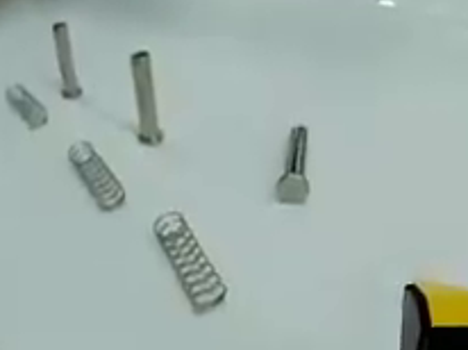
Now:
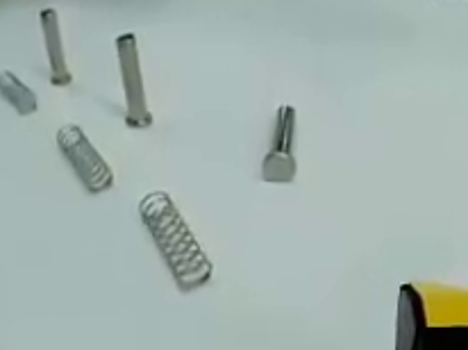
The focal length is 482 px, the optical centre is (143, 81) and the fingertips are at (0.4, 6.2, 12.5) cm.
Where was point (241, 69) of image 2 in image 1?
[250, 87]
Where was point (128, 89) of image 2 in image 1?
[141, 106]
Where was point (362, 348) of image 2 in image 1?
out of view
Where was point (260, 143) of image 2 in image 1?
[274, 164]
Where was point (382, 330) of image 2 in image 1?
[388, 343]
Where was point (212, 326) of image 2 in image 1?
[222, 348]
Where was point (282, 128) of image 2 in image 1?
[296, 149]
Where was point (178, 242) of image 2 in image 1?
[192, 262]
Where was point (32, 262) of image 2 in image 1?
[42, 278]
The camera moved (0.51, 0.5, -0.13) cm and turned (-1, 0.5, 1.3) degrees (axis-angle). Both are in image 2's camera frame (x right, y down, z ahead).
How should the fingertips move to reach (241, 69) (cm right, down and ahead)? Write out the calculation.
In image 1: (250, 87)
Lens distortion: small
With the camera's turn undone = (250, 87) rotated by (1, -0.5, -1.3) degrees = (246, 76)
Disparity in y = 76 - 69 = 7 px, too small to triangulate
Depth by eye ≈ 36.0 cm
Right of the camera ≈ 7.5 cm
Down from the camera ≈ -0.9 cm
From the fingertips = (right, down, depth) - fingertips = (7.5, -0.9, 36.0) - (0.4, 6.2, 12.5) = (7.1, -7.1, 23.5) cm
Is that point where the fingertips would close? no
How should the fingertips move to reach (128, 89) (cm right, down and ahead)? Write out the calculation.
In image 1: (141, 106)
Lens distortion: small
With the camera's turn undone = (141, 106) rotated by (1, -0.5, -1.3) degrees = (137, 98)
Disparity in x = 137 - 128 = 9 px, too small to triangulate
Depth by eye ≈ 29.6 cm
Right of the camera = (x - centre x) * depth / focal length = (128 - 143) * 29.6 / 482 = -0.9 cm
Down from the camera = (y - centre y) * depth / focal length = (89 - 81) * 29.6 / 482 = 0.5 cm
From the fingertips = (right, down, depth) - fingertips = (-0.9, 0.5, 29.6) - (0.4, 6.2, 12.5) = (-1.3, -5.7, 17.1) cm
Is that point where the fingertips would close? no
